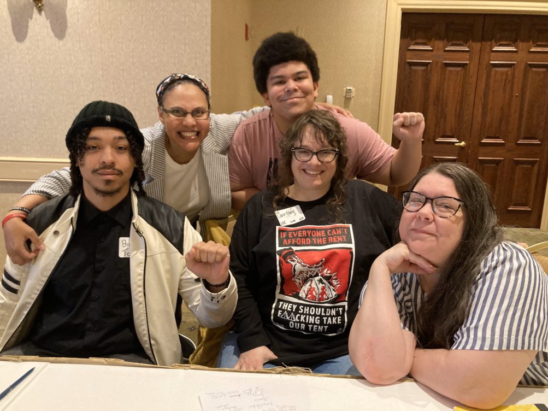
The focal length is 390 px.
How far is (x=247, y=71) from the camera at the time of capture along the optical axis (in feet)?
13.8

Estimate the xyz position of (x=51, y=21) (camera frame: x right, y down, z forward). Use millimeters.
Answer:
(-1469, -1215, 2558)

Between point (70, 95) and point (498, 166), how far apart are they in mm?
4690

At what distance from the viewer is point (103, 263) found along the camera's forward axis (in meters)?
1.41

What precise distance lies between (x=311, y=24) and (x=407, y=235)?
4.01 m

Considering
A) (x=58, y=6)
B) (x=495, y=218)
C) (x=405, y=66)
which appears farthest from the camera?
(x=405, y=66)

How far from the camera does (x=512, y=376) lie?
34.1 inches

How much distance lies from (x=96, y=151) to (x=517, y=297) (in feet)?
4.46

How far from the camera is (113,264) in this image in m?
1.41

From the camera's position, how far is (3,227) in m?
1.37

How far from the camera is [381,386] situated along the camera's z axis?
37.8 inches

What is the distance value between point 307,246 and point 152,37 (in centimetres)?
189

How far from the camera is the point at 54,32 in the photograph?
257 centimetres

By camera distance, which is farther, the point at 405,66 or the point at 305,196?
the point at 405,66

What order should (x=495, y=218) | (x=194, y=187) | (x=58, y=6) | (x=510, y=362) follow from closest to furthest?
(x=510, y=362)
(x=495, y=218)
(x=194, y=187)
(x=58, y=6)

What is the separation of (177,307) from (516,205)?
189 inches

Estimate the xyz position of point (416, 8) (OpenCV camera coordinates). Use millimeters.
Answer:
(1572, -2179, 4286)

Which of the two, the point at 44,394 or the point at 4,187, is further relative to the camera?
the point at 4,187

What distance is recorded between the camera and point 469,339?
0.90 m

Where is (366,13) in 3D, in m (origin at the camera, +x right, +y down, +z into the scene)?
(1.04, -2.16, 4.37)

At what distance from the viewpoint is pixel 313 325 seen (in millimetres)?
1390

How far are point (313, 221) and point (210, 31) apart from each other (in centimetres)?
167

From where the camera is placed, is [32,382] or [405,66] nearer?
[32,382]
